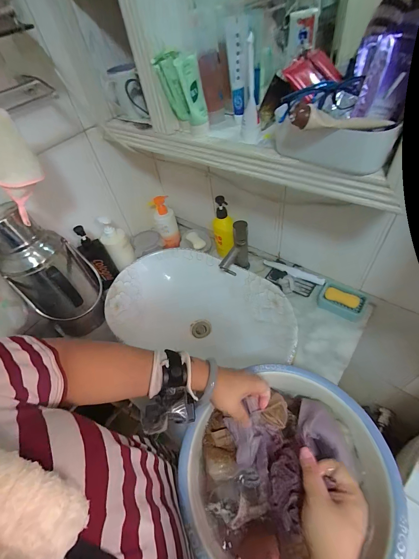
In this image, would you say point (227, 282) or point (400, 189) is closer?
point (400, 189)

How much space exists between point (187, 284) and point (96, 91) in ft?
1.92

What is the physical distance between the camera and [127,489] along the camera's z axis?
278 millimetres

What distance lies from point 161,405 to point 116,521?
14.2cm

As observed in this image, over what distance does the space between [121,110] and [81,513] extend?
796 millimetres

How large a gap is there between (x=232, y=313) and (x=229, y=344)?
96mm

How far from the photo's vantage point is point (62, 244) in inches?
26.08

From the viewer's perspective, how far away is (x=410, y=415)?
3.328 ft

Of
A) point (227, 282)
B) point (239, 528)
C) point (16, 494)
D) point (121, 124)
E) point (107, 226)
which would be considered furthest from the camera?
point (227, 282)

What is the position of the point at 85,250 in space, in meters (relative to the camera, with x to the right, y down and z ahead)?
(-0.376, -0.088, 0.808)

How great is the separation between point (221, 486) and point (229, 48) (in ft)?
2.63

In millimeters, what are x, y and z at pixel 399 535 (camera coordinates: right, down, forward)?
(269, 364, 379)

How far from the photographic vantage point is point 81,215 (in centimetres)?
74.3

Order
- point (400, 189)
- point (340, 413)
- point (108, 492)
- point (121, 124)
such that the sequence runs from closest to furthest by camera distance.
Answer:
point (108, 492), point (400, 189), point (340, 413), point (121, 124)

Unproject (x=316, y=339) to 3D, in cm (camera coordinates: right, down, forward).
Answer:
(28.9, 16.1, 71.9)

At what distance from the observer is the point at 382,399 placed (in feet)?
3.35

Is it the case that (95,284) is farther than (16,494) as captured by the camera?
Yes

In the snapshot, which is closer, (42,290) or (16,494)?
(16,494)

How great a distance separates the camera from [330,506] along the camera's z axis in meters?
0.31

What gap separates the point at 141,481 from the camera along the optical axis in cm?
31.0

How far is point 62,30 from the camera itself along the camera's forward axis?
1.886ft

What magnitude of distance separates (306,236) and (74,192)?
2.163 feet

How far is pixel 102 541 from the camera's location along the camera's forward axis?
0.23 meters
